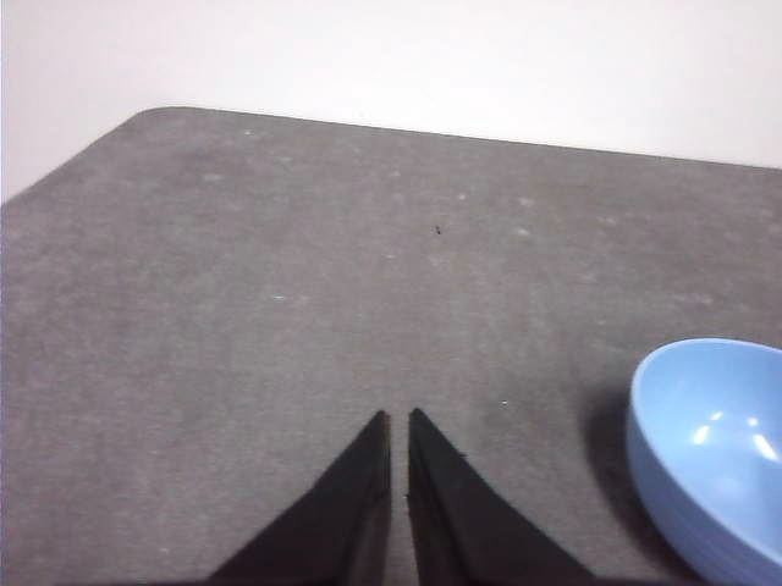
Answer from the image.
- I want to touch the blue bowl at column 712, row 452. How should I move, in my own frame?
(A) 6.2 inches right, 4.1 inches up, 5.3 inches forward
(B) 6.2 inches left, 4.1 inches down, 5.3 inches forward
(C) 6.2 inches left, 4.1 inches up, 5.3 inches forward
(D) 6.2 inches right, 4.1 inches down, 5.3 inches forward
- (D) 6.2 inches right, 4.1 inches down, 5.3 inches forward
